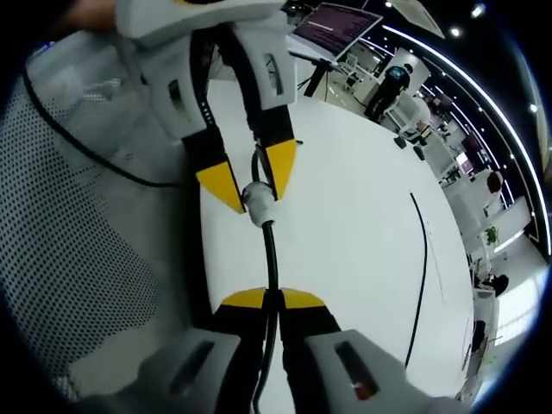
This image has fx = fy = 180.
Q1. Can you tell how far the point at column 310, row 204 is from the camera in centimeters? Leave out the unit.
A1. 27.8

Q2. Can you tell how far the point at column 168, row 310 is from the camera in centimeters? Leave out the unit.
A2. 14.6

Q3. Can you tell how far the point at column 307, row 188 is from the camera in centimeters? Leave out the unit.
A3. 29.3

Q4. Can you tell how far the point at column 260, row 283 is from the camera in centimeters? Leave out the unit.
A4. 19.6

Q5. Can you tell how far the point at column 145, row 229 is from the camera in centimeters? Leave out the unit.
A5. 17.4

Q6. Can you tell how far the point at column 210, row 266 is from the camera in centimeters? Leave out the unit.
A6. 18.4

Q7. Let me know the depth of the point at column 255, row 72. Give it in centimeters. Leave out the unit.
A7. 7.7

